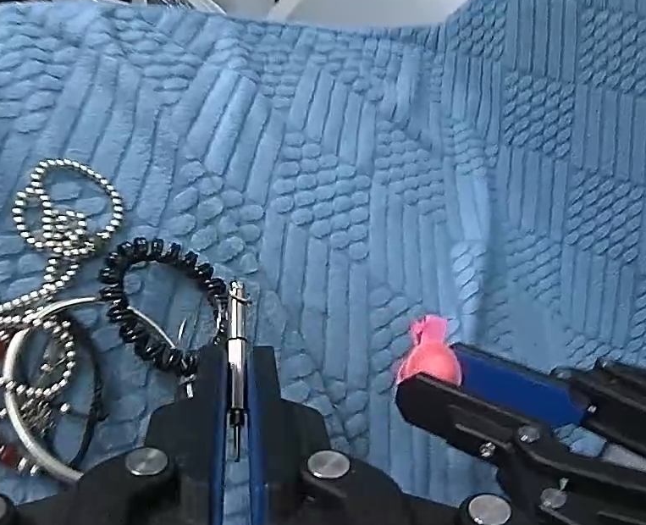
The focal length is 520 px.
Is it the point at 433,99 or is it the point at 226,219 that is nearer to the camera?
the point at 226,219

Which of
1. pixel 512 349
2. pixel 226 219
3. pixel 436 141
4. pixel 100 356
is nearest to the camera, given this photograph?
pixel 100 356

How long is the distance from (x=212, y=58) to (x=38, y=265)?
148 mm

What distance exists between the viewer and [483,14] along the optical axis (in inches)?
13.87

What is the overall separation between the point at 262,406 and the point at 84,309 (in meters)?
0.092

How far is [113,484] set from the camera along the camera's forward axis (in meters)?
0.070

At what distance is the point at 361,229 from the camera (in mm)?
258

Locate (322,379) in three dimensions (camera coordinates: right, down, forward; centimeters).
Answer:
(0.0, 4.8, 21.0)

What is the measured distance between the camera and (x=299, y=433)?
3.63 inches

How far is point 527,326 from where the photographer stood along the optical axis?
28.3cm

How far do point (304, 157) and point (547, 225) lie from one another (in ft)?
0.621

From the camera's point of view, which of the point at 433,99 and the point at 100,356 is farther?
the point at 433,99

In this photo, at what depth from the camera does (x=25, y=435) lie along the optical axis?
12.9 centimetres

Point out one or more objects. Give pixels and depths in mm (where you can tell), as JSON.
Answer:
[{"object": "blue quilted cloth", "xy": [410, 145], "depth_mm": 317}, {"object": "silver bead chain", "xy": [62, 220]}, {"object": "silver metal clasp", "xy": [237, 346]}, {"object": "black coil hair tie", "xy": [155, 295]}, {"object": "silver bangle", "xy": [32, 437]}]

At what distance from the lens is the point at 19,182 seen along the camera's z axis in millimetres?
164

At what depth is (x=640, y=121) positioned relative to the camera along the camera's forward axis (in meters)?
0.310

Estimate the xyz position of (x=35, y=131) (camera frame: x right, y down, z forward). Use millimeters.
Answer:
(-111, -51, 176)

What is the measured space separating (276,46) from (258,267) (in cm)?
14.9
